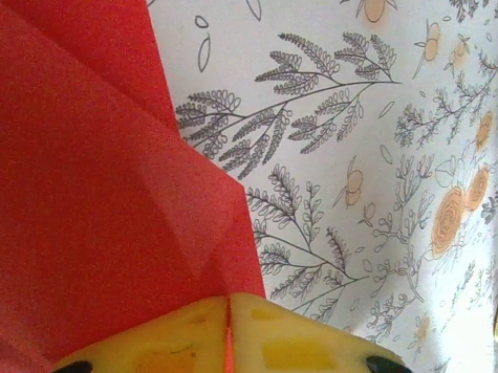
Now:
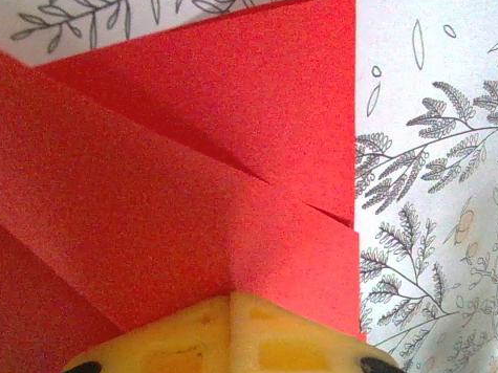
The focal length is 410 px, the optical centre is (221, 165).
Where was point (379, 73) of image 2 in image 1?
[205, 24]
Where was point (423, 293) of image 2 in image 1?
[320, 261]
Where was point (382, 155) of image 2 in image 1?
[231, 115]
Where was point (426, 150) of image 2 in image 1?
[287, 108]
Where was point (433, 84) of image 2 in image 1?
[280, 36]
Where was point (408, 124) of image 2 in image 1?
[257, 79]
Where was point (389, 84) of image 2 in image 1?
[221, 36]
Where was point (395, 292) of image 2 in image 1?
[285, 262]
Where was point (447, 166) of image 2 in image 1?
[318, 124]
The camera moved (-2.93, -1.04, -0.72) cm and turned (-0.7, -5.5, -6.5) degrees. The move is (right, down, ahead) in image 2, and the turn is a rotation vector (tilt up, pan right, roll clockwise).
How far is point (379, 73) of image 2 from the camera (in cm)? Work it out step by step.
In image 1: (205, 24)
Lens distortion: small
Without the rotation = (205, 24) rotated by (0.7, 5.5, 6.5) degrees = (261, 19)
Shift in x = 261 - 379 = -118 px
Pixels from centre = 261 - 221 = 40 px
Depth = (focal length * move right - pixels from centre * move ahead) / shift = (410 * (-2.93) - 40 * (-0.72)) / (-118) = (-1201.3 - (-28.8)) / (-118) = -1172.5 / (-118) = 9.9 cm
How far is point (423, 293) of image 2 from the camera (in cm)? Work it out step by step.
In image 1: (320, 261)
Lens distortion: small
Without the rotation = (320, 261) rotated by (0.7, 5.5, 6.5) degrees = (351, 271)
Shift in x = 351 - 423 = -72 px
Pixels from centre = 351 - 221 = 130 px
Depth = (focal length * move right - pixels from centre * move ahead) / shift = (410 * (-2.93) - 130 * (-0.72)) / (-72) = (-1201.3 - (-93.6)) / (-72) = -1107.7 / (-72) = 15.4 cm
